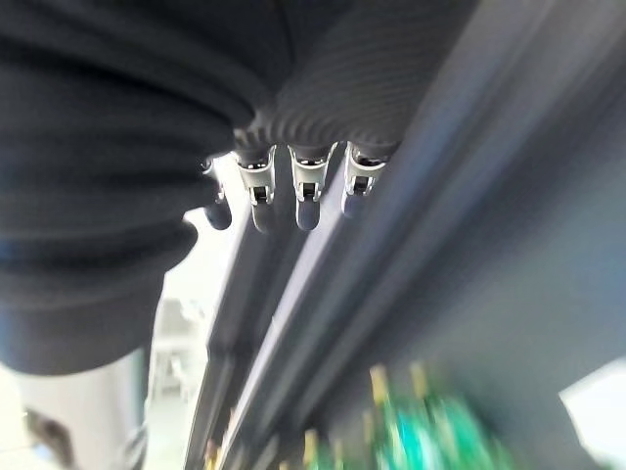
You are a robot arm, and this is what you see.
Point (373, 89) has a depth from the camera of 8.0 cm.
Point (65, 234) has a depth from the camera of 5.7 cm.
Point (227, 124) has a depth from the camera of 6.9 cm.
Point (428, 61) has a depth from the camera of 7.7 cm.
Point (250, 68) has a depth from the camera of 6.2 cm.
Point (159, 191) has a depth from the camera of 6.5 cm.
